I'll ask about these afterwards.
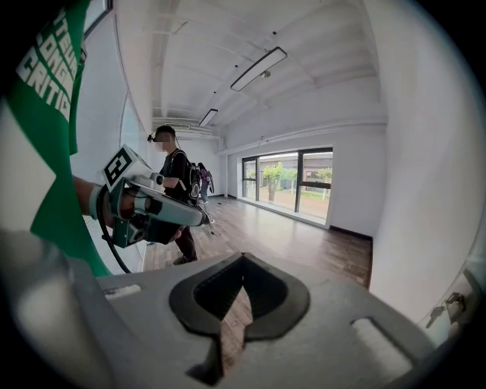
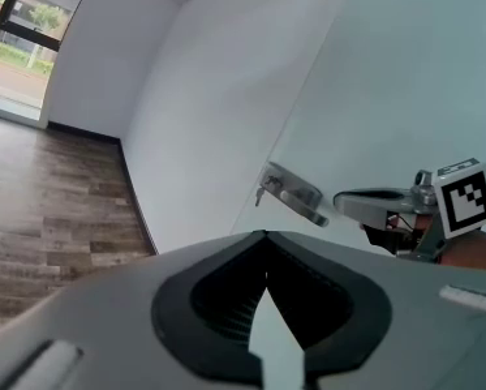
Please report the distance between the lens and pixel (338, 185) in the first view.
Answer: About 1.87m.
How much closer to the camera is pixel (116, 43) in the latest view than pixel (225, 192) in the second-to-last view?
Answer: 3.38m.
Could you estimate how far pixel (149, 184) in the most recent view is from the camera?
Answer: About 1.37m.
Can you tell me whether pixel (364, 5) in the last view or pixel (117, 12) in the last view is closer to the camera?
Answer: Pixel (364, 5) in the last view.
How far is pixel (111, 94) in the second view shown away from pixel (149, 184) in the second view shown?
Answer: About 1.41m.
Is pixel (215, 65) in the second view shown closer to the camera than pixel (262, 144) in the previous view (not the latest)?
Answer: Yes.
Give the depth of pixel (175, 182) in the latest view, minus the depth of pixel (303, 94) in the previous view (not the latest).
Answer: -0.87m.
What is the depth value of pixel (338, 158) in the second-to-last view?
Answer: About 1.79m.
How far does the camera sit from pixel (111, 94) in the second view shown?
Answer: About 1.85m.
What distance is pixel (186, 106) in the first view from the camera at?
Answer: About 2.88m.
